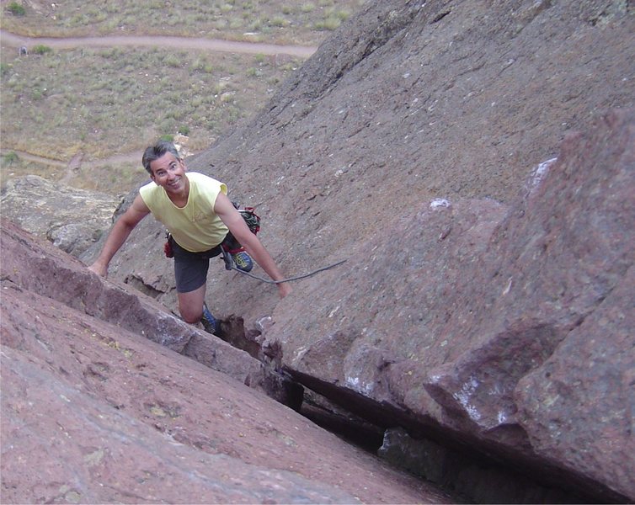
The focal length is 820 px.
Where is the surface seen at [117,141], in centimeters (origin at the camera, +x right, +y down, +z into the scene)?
(-644, -357, 2630)

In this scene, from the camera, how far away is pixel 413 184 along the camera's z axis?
6.27m

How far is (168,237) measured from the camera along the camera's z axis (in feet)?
21.9

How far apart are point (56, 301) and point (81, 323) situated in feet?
1.31

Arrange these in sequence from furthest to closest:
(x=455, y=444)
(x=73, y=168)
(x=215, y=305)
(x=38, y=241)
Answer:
(x=73, y=168) > (x=215, y=305) > (x=38, y=241) > (x=455, y=444)

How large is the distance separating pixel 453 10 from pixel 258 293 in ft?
11.9

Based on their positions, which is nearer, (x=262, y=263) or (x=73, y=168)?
(x=262, y=263)

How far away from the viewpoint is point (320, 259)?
20.7 feet

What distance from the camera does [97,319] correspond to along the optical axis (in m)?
4.39

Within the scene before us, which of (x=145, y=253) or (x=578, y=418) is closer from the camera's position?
(x=578, y=418)

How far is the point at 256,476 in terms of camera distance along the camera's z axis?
2854mm

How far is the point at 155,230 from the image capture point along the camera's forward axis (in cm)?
895

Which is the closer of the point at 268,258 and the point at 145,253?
the point at 268,258

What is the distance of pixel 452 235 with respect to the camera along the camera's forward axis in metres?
4.32

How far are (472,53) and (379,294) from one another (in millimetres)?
3548

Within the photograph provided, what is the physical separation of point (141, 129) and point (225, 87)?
4153mm

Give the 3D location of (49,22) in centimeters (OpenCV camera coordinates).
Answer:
(-1243, -1067, 3784)

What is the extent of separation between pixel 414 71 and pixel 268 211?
192cm

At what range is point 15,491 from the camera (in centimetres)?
244

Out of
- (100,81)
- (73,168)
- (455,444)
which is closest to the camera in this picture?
(455,444)

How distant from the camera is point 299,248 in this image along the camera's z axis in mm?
6691

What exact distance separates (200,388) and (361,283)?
146cm

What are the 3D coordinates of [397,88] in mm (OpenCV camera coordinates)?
(750, -1544, 7699)
